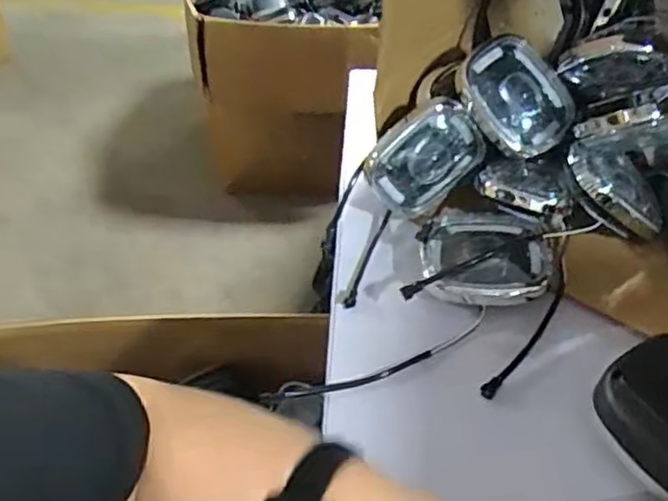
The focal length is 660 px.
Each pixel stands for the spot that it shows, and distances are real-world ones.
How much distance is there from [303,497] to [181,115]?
1615 mm

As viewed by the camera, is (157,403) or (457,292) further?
(457,292)

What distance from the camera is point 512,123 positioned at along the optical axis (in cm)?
59.2

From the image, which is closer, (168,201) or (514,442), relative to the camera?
(514,442)

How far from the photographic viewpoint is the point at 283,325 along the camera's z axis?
39.08 inches

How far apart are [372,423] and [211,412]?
16.9 centimetres

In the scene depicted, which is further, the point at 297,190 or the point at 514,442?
the point at 297,190

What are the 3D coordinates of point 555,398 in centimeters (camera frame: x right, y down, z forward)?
(17.4, 11.7, 50.9)

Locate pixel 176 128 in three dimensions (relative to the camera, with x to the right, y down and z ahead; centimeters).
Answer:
(-43.2, -33.9, 184.5)

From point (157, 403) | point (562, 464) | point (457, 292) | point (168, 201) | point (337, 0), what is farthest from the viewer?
point (168, 201)

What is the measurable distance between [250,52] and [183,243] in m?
0.510

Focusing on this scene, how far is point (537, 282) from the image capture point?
55.0cm

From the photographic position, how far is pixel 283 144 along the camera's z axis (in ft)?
5.709

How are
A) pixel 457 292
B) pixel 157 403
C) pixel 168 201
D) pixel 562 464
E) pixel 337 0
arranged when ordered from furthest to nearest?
pixel 168 201 → pixel 337 0 → pixel 457 292 → pixel 562 464 → pixel 157 403

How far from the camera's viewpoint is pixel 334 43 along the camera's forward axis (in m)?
1.469

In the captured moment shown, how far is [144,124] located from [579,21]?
1.547 metres

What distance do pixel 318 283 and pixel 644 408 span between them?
93.8 centimetres

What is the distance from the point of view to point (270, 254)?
1636 millimetres

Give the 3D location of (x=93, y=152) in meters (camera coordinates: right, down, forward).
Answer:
(-0.698, -0.289, 1.984)

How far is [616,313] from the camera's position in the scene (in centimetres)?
55.5

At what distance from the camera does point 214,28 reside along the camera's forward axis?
4.974 ft

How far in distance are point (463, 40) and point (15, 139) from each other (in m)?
1.642

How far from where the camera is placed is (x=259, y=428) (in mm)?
377
